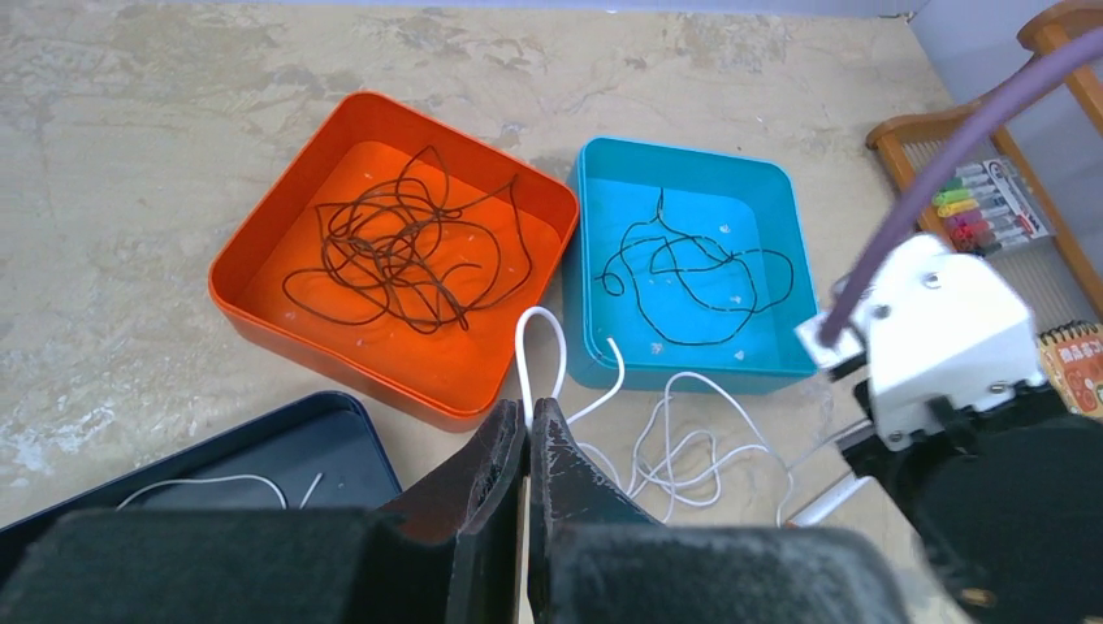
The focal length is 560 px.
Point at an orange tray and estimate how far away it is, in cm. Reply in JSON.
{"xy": [435, 373], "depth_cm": 38.8}
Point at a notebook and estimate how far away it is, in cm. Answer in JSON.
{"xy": [1069, 345], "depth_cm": 51.5}
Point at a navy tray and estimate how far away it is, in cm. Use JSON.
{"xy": [311, 438], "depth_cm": 35.3}
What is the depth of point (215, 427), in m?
0.34
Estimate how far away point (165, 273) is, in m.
0.37
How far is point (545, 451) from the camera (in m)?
0.10
